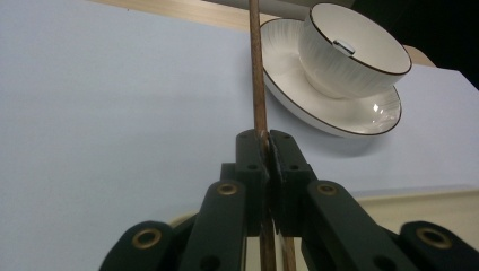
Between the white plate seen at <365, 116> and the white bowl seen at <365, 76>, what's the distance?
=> 67 millimetres
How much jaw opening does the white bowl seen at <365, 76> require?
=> 99 millimetres
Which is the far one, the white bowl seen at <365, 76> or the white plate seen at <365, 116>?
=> the white plate
